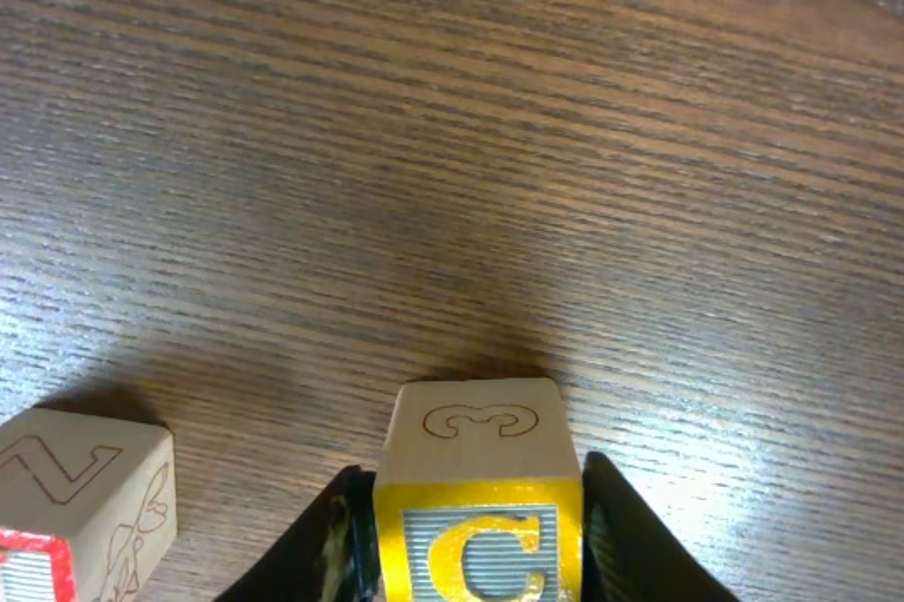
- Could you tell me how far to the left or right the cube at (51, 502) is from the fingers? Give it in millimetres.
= 66 left
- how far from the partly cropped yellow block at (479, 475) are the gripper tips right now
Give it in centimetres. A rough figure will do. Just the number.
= 2
